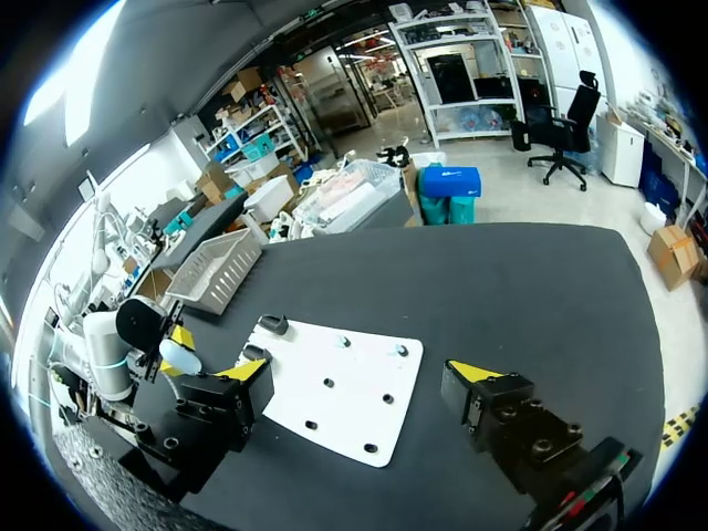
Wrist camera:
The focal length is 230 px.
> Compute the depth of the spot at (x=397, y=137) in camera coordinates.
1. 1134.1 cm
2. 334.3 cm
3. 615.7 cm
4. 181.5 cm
2. 334.3 cm
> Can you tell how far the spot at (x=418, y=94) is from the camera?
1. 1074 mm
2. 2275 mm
2. 2275 mm
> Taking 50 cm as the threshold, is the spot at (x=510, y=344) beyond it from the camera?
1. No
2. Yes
1. No
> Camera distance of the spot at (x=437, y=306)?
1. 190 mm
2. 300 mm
2. 300 mm
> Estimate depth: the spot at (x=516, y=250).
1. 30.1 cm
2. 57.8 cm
1. 30.1 cm
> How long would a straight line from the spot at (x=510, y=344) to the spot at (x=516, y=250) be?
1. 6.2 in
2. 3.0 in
1. 6.2 in
